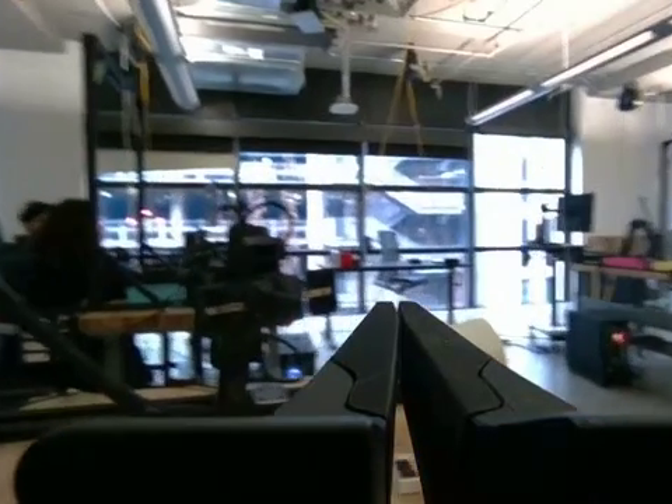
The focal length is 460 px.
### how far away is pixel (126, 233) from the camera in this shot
roughly 378.1 centimeters

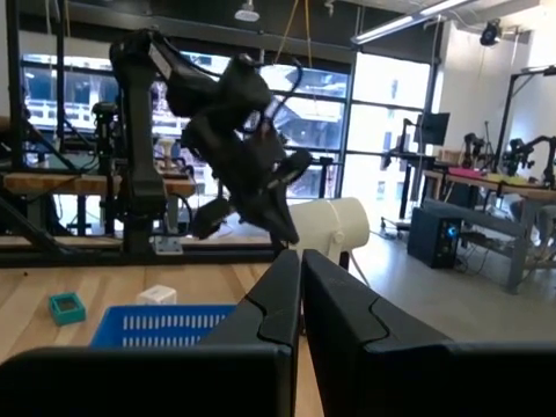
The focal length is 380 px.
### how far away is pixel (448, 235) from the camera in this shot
roughly 325.7 centimeters

